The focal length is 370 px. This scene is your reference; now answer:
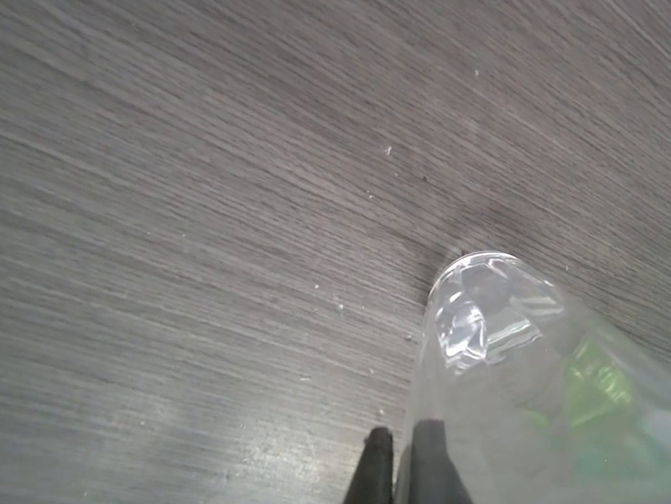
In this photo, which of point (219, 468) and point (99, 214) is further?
point (219, 468)

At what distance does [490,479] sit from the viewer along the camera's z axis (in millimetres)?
207

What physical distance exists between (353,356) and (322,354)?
0.049 ft

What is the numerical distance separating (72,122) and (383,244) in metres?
0.126

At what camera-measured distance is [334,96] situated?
15.9 cm

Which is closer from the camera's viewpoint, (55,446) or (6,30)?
(6,30)

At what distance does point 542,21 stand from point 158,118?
0.174 meters

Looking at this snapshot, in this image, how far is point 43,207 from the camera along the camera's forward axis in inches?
6.27

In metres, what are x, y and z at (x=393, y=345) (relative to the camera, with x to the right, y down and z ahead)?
(0.031, 0.043, 0.185)

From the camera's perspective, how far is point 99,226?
0.162 metres

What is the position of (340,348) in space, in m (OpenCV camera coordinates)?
(0.004, 0.043, 0.182)

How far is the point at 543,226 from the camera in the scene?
181 millimetres

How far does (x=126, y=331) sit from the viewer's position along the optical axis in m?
0.171

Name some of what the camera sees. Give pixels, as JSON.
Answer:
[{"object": "colourless glass", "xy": [486, 312]}]

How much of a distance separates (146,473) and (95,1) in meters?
0.179

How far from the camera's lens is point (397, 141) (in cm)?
16.5

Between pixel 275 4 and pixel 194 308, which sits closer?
pixel 275 4

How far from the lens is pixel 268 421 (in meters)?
0.186
